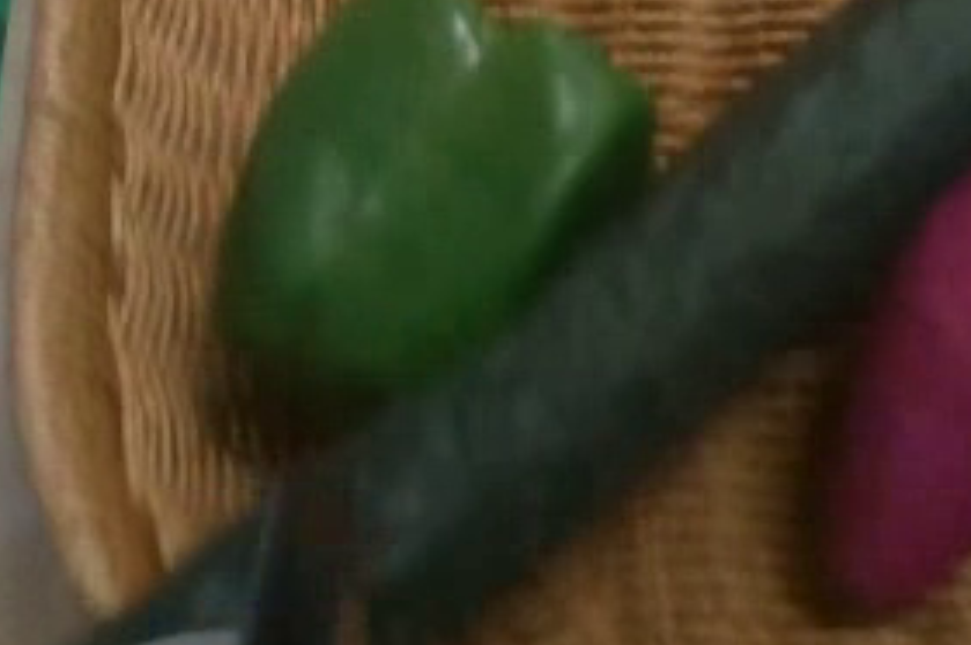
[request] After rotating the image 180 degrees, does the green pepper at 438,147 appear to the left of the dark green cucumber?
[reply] No.
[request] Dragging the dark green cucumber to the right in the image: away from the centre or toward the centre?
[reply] Away from the centre.
